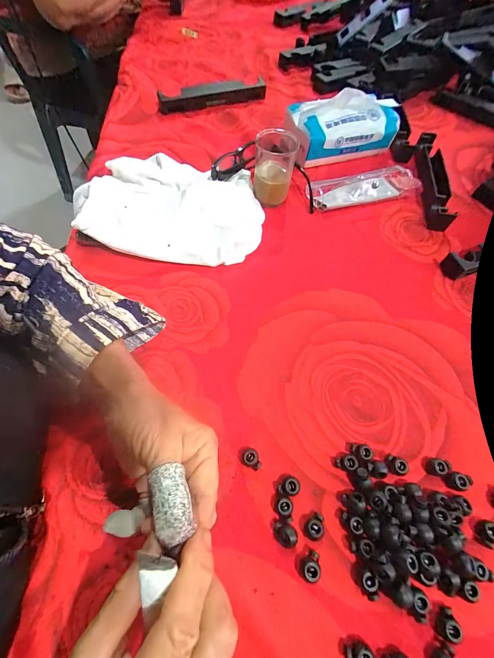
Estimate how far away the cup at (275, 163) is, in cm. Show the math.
Edges: (278, 128), (273, 207)
Real size ≈ 10.6 cm
Size in the image = √((278 - 273)² + (207 - 128)²) = 79 px
Focal length ≈ 280 px
Distance = focal length × real size / size in the image = 280 × 10.6 / 79 = 37.6 cm
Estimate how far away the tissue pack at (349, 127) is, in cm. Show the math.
Edges: (284, 127), (398, 103)
Real size ≈ 18.0 cm
Size in the image = √((398 - 284)² + (127 - 103)²) = 116 px
Distance = focal length × real size / size in the image = 280 × 18.0 / 116 = 43.4 cm
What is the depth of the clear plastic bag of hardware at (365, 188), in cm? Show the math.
Edges: (312, 200), (418, 179)
Real size ≈ 15.9 cm
Size in the image = √((418 - 312)² + (200 - 179)²) = 108 px
Distance = focal length × real size / size in the image = 280 × 15.9 / 108 = 41.2 cm
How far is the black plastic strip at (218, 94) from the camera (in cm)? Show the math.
Edges: (158, 103), (266, 86)
Real size ≈ 20.0 cm
Size in the image = √((266 - 158)² + (103 - 86)²) = 109 px
Distance = focal length × real size / size in the image = 280 × 20.0 / 109 = 51.4 cm
